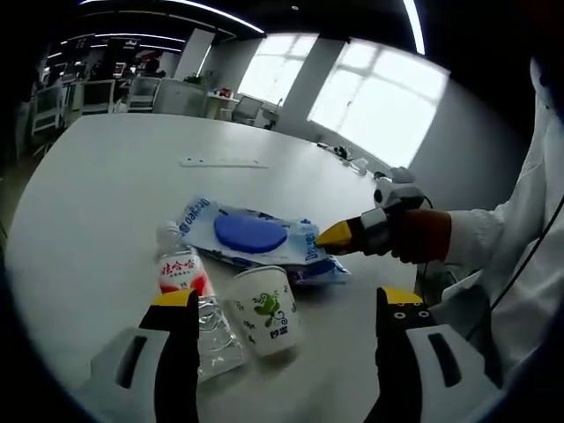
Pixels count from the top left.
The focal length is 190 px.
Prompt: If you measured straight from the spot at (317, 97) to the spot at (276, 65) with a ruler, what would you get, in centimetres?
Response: 146 cm

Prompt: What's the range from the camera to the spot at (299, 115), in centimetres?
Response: 287 cm

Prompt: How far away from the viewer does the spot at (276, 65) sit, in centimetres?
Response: 302 cm

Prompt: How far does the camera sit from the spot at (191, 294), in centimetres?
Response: 9 cm

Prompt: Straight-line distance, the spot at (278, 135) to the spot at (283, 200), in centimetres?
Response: 94 cm

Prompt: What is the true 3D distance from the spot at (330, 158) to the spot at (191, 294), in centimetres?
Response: 134 cm

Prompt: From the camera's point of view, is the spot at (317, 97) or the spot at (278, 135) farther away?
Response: the spot at (317, 97)

